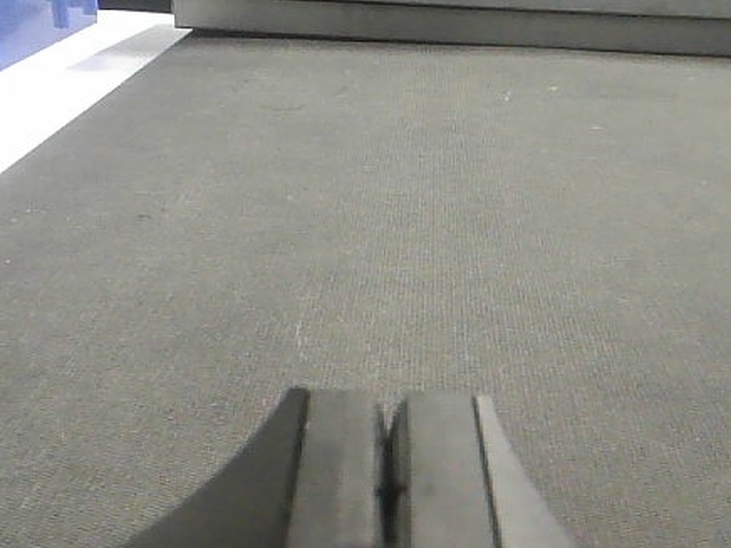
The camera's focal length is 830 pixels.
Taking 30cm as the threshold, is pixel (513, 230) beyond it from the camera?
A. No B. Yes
B
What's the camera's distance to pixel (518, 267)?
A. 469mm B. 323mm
A
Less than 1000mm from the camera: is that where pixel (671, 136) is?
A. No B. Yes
B
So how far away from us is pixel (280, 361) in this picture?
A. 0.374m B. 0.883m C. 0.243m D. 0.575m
A
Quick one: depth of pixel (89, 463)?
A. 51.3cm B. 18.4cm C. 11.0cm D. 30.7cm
D
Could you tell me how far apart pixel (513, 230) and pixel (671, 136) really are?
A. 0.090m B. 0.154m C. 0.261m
C
